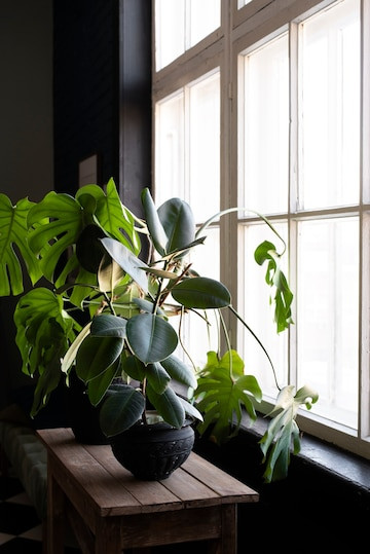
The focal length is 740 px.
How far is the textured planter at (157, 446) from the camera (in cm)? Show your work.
Edge pixels: (109, 443), (194, 443)
Physical size ≈ 22.5 cm
Apparent size = 194 - 109 = 85 px
Distance from the camera = focal length · physical size / apparent size = 740 · 22.5 / 85 = 195.9 cm
